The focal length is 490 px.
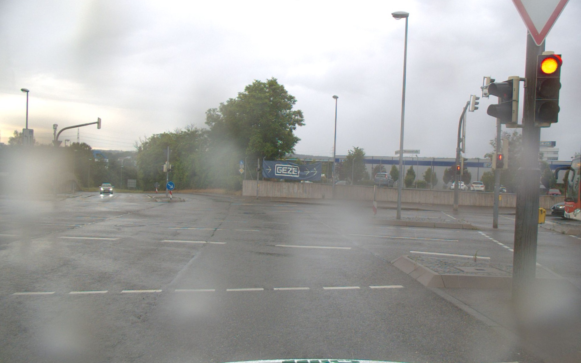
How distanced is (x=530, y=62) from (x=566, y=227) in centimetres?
1396

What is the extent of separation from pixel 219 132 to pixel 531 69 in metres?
52.0

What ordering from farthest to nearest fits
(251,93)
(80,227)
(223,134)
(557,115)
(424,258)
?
(223,134)
(251,93)
(80,227)
(424,258)
(557,115)

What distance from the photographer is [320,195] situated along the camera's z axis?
40.7m

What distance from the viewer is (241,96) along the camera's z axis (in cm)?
4949

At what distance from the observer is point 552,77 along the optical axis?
20.0ft

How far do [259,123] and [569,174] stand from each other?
36.0m

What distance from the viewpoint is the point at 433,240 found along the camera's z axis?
13.3m

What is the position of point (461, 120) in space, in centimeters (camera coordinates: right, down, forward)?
(1052, -352, 3090)

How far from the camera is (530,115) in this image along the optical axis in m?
6.34

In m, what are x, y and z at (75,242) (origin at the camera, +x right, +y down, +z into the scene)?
(-5.39, 1.49, 12.00)

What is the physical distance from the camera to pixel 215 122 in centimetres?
5908

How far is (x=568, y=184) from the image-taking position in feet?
73.9

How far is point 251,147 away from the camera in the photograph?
48.2 metres

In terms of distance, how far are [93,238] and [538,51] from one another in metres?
11.1

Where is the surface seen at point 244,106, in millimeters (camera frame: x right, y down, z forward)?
(-5109, -6825, 48916)

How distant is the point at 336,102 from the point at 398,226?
22.9m

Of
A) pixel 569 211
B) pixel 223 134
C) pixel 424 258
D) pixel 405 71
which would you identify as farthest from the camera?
pixel 223 134

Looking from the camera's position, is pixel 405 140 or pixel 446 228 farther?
pixel 405 140

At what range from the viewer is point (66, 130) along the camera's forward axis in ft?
136

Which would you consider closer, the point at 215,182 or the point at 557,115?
the point at 557,115

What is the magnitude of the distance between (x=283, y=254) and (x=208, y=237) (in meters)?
3.76

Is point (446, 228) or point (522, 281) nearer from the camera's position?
point (522, 281)
